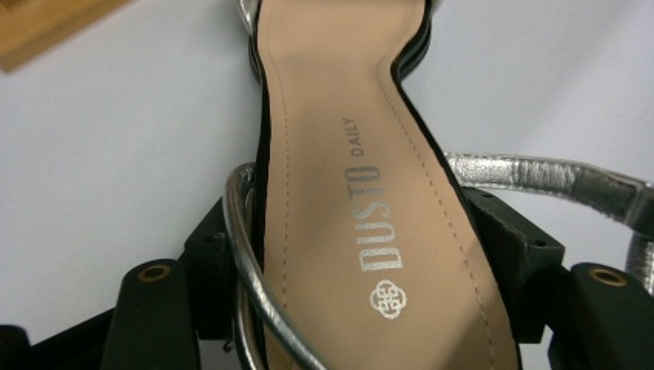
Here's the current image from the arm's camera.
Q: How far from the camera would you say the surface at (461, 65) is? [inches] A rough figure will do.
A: 7in
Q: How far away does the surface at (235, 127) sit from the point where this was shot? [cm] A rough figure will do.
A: 15cm
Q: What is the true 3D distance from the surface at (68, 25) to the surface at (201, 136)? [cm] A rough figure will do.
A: 9cm
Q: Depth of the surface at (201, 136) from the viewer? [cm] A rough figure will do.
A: 15cm
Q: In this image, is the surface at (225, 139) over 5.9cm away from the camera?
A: yes
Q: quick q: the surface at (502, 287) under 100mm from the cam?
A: yes
